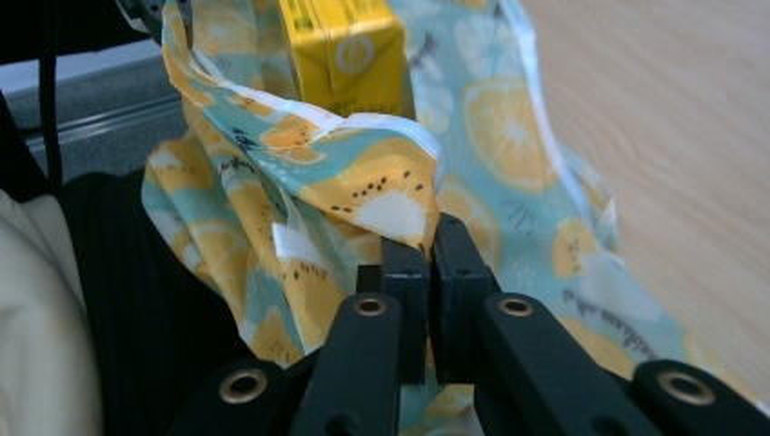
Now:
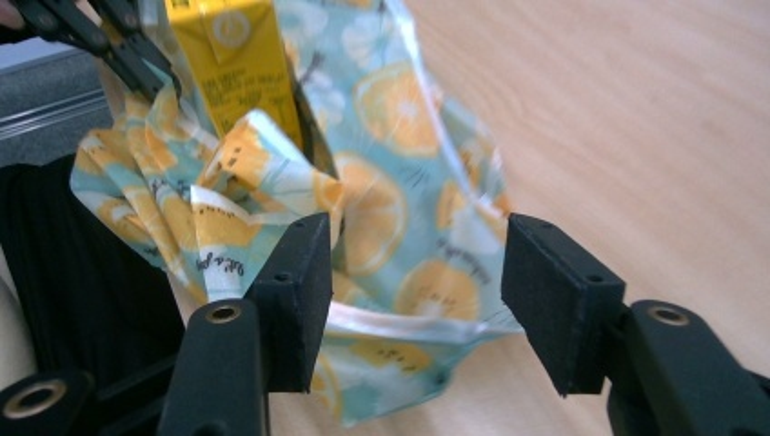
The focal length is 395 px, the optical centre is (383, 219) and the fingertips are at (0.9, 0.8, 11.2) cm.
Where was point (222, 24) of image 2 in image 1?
[345, 50]
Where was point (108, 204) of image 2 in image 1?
[182, 235]
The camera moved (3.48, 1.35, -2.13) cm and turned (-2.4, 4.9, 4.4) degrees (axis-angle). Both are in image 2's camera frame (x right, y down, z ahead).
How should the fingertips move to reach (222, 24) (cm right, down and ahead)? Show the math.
Match in image 1: (345, 50)
Lens distortion: small
Corrected for the turn = (345, 50) rotated by (2.4, -4.9, -4.4) degrees = (295, 32)
Disparity in x = 295 - 222 = 73 px
Pixels from centre = 295 - 383 = -88 px
Depth = (focal length * move right - pixels from centre * move ahead) / disparity = (395 * 3.48 - (-88) * (-2.13)) / 73 = (1374.6 - 187.44) / 73 = 1187.16 / 73 = 16.3 cm
Right of the camera = (x - centre x) * depth / focal length = (222 - 383) * 16.3 / 395 = -6.6 cm
Down from the camera = (y - centre y) * depth / focal length = (24 - 219) * 16.3 / 395 = -8.0 cm
From the fingertips = (right, down, depth) - fingertips = (-6.6, -8.0, 16.3) - (0.9, 0.8, 11.2) = (-7.5, -8.8, 5.1) cm
Would the fingertips close on that exact spot? no
